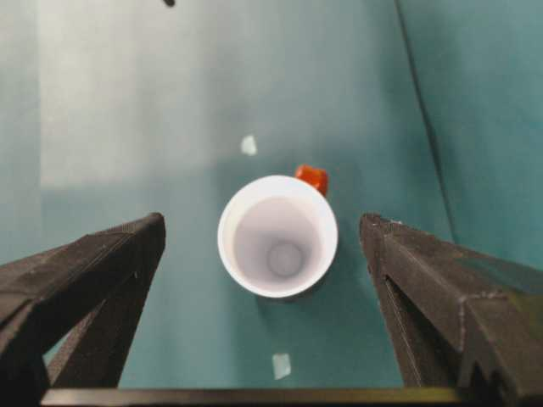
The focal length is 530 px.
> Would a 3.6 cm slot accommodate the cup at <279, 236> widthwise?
No.
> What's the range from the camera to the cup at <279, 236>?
Around 41.3 cm.
